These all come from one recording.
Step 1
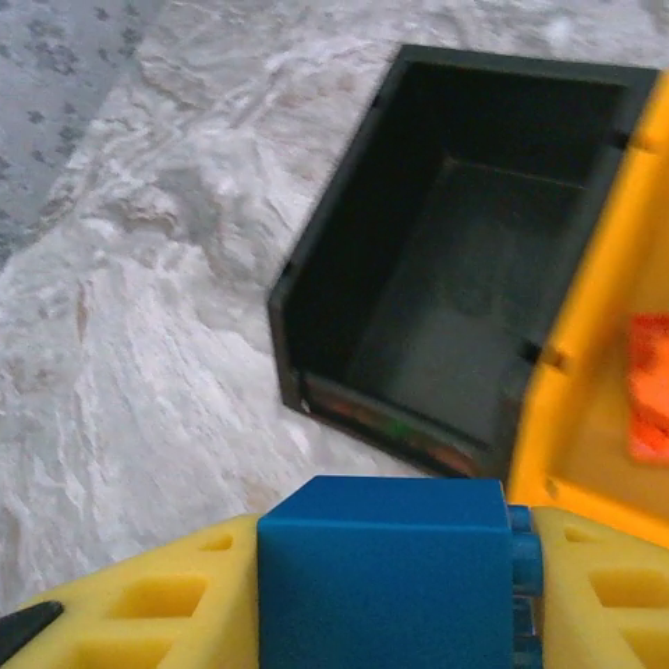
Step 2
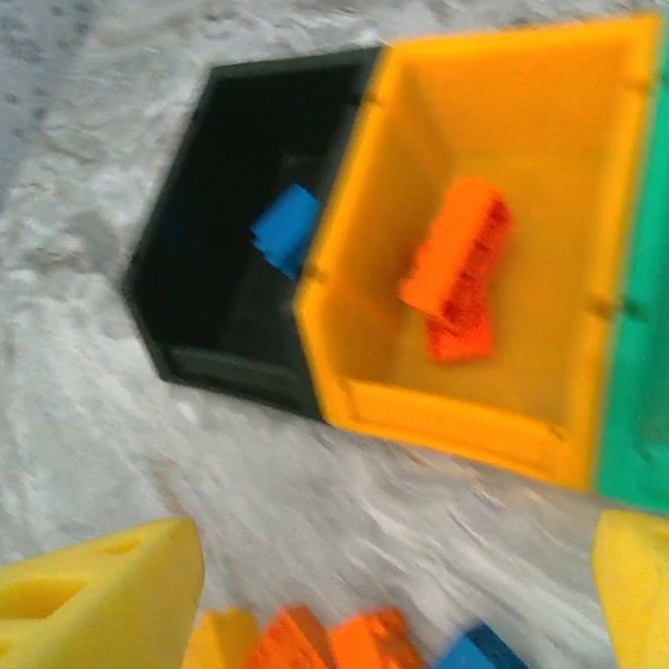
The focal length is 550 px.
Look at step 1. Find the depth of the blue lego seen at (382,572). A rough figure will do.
It's 7 centimetres away.
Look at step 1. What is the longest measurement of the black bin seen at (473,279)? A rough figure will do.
Probably 18 centimetres.
